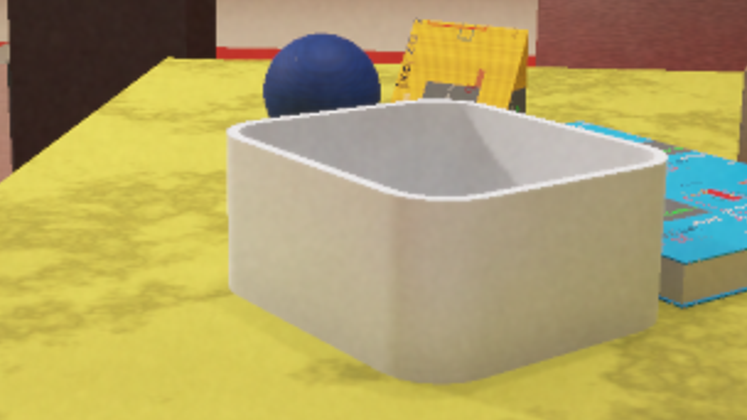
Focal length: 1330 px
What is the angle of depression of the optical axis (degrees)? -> 16
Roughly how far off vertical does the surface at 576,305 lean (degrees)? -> 0
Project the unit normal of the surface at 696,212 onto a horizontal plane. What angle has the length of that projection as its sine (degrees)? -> 0
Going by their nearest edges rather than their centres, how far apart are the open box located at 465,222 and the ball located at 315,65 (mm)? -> 143
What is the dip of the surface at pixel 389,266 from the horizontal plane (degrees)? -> 90
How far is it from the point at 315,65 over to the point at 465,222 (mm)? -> 316
